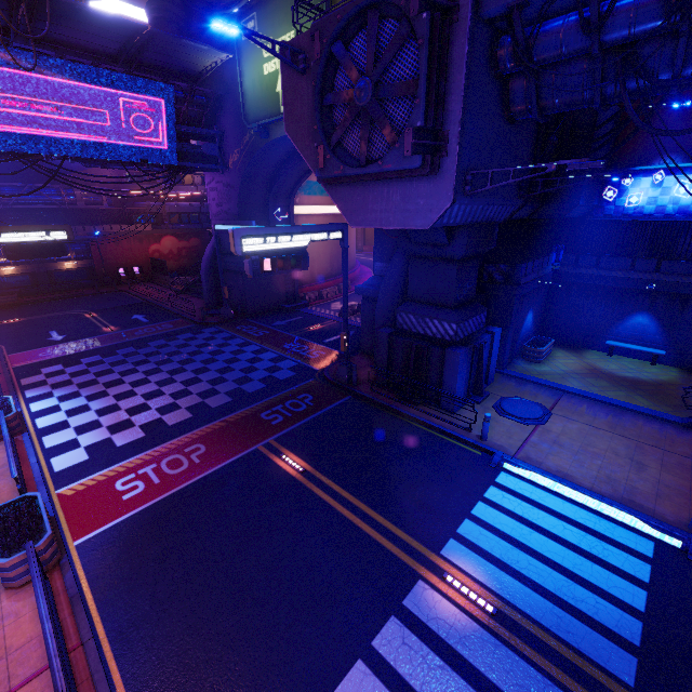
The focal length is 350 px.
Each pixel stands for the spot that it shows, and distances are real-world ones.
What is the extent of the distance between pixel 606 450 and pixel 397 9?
47.5ft

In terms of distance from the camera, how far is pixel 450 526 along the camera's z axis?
30.3ft

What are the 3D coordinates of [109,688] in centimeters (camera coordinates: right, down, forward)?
(-412, 597, 604)

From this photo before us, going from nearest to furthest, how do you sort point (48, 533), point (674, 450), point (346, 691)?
point (346, 691), point (48, 533), point (674, 450)

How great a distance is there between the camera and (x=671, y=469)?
10.9 metres

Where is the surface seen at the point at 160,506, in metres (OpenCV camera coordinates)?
(-5.35, 4.63, 9.98)

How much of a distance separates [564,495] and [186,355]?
64.1ft

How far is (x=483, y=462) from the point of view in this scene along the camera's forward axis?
11.6 meters

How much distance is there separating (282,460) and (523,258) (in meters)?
14.2

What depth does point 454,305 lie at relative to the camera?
45.1 feet

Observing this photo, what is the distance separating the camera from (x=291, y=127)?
1304 centimetres

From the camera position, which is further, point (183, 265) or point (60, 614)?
point (183, 265)

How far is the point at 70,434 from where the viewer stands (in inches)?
526

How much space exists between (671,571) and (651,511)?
66.4 inches

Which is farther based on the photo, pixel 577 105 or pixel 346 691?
pixel 577 105

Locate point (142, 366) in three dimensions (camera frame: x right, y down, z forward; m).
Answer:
(-11.39, 1.12, 19.33)

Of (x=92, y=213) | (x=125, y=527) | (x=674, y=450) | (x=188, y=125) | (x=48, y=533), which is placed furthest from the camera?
(x=92, y=213)

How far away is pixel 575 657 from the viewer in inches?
256

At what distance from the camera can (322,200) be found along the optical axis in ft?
106

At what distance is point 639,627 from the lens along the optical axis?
22.8 ft

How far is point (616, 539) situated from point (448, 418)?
19.7 feet

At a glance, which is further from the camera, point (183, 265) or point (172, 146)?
point (183, 265)

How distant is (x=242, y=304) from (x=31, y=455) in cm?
1817
